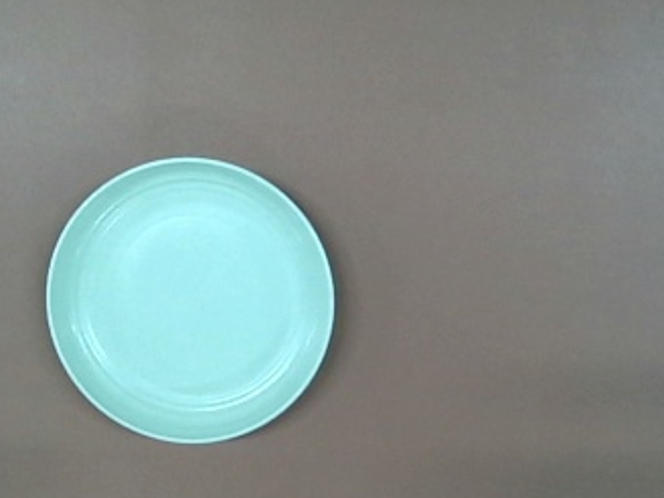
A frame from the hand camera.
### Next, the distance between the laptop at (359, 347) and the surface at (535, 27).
I can't spot any laptop.

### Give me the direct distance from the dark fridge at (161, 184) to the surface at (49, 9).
I don't see a dark fridge.

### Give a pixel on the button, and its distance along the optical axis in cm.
The camera can't see the button from here.

### Point to a green plate.
(189, 300)

